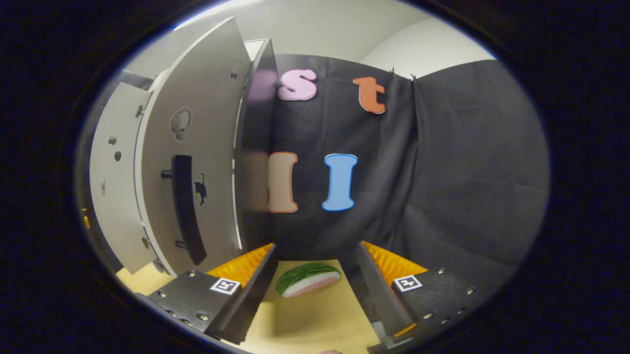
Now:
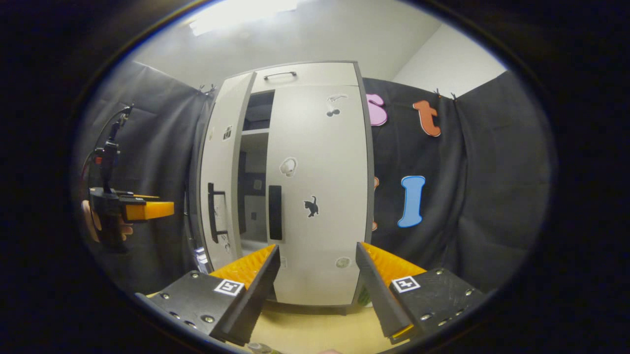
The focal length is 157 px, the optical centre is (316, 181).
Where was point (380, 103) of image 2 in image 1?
[312, 77]
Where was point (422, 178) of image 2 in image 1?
[353, 157]
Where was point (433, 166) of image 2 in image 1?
[370, 146]
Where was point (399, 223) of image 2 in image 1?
[324, 206]
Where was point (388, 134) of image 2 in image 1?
[315, 109]
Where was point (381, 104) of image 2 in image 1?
[313, 79]
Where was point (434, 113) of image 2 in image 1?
[380, 90]
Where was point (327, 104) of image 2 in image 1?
hidden
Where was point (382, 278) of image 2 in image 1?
on the gripper
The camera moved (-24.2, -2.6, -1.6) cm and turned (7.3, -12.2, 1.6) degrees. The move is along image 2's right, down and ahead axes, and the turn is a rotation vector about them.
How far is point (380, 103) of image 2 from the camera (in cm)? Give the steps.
In image 1: (312, 77)
Lens distortion: too large to triangulate
Depth by eye: about 72.1 cm
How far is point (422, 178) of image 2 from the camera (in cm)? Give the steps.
In image 1: (353, 157)
Lens distortion: too large to triangulate
Depth by eye: about 71.1 cm
